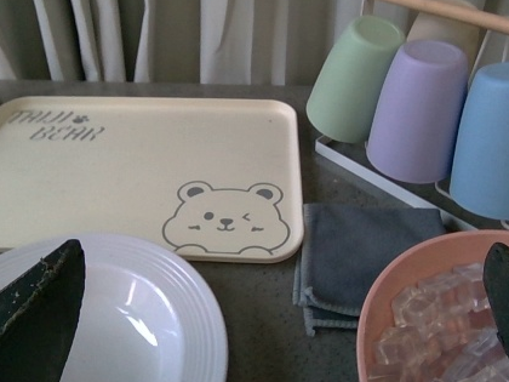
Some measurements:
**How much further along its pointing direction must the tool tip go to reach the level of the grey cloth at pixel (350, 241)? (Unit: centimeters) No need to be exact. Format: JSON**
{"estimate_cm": 24}

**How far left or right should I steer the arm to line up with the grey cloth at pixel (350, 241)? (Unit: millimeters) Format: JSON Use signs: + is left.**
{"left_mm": -81}

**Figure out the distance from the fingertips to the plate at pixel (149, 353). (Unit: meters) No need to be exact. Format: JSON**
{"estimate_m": 0.27}

